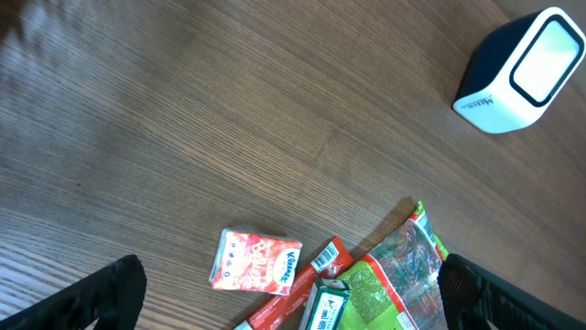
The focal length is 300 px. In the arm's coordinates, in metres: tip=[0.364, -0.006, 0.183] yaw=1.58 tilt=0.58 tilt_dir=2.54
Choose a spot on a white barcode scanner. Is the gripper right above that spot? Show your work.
White barcode scanner: at (527, 56)
Going straight down, the gripper lands at: (217, 203)
Gap right in the image ~ 0.321 m
Gap up in the image ~ 0.159 m
Image right, in the arm's axes = (cos(yaw), sin(yaw)) = (cos(1.58), sin(1.58)) = (-0.009, 1.000)
Image up, in the arm's axes = (-sin(yaw), cos(yaw)) = (-1.000, -0.009)
Move = gap right * image right + gap up * image up = 0.321 * (-0.009, 1.000) + 0.159 * (-1.000, -0.009) = (-0.162, 0.320) m
New position = tip + move = (0.364, -0.006) + (-0.162, 0.320) = (0.202, 0.314) m
Length of the move = sqrt((-0.162)**2 + 0.320**2) = 0.359 m
Lined up (within 0.02 m)? 0.359 >= 0.02, so no
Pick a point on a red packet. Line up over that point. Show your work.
Red packet: at (334, 260)
Going straight down, the gripper lands at: (217, 203)
Gap right in the image ~ 0.124 m
Gap up in the image ~ -0.066 m
Image right, in the arm's axes = (cos(yaw), sin(yaw)) = (cos(1.58), sin(1.58)) = (-0.009, 1.000)
Image up, in the arm's axes = (-sin(yaw), cos(yaw)) = (-1.000, -0.009)
Move = gap right * image right + gap up * image up = 0.124 * (-0.009, 1.000) + (-0.066) * (-1.000, -0.009) = (0.065, 0.125) m
New position = tip + move = (0.364, -0.006) + (0.065, 0.125) = (0.429, 0.119) m
Length of the move = sqrt(0.065**2 + 0.125**2) = 0.141 m
Lined up before the move (within 0.02 m)? 0.141 >= 0.02, so no
